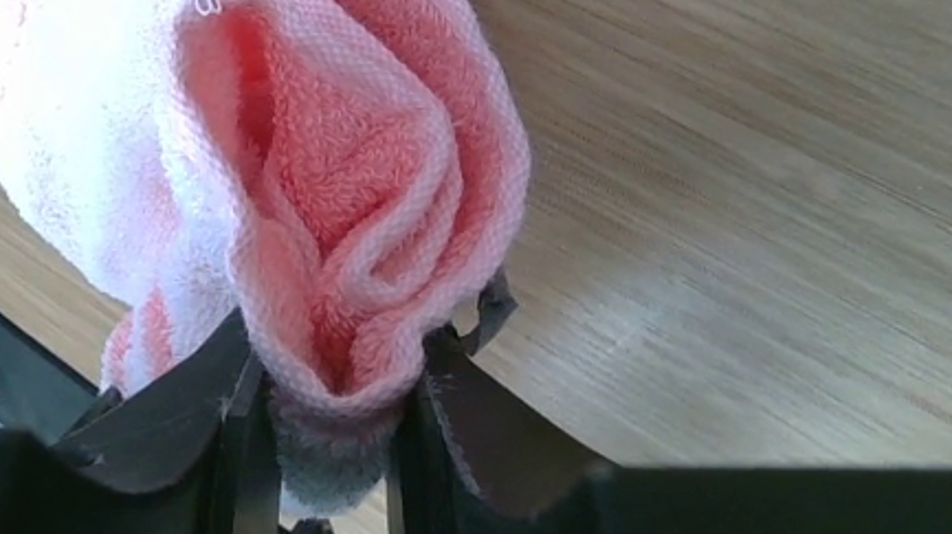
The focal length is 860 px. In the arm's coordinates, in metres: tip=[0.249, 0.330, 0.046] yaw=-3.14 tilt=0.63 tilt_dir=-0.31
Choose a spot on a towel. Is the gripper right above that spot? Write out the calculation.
Towel: pixel (194, 64)
Where the gripper would land: (432, 199)
Gap right in the image ~ -0.022 m
Gap up in the image ~ 0.041 m
Image right, in the arm's axes = (cos(yaw), sin(yaw)) = (cos(-3.14), sin(-3.14)) = (-1.000, -0.002)
Image up, in the arm's axes = (-sin(yaw), cos(yaw)) = (0.002, -1.000)
Move = gap right * image right + gap up * image up = -0.022 * (-1.000, -0.002) + 0.041 * (0.002, -1.000) = (0.022, -0.041) m
Goal = tip + move = (0.249, 0.330) + (0.022, -0.041) = (0.271, 0.289) m
Length of the move = sqrt(0.022**2 + (-0.041)**2) = 0.047 m
Lined up (within 0.02 m)? 0.047 >= 0.02, so no
